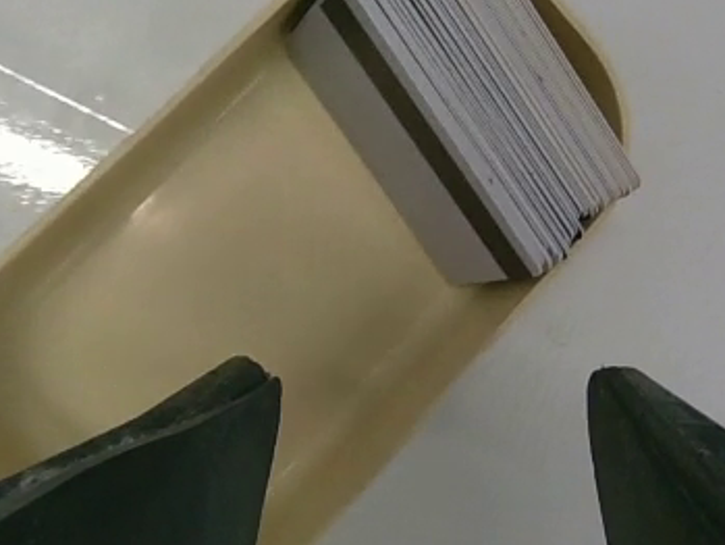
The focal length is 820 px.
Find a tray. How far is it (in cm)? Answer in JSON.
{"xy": [233, 231], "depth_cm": 23.0}
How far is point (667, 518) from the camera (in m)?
0.100
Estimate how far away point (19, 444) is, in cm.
21.5
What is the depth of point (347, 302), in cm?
24.0
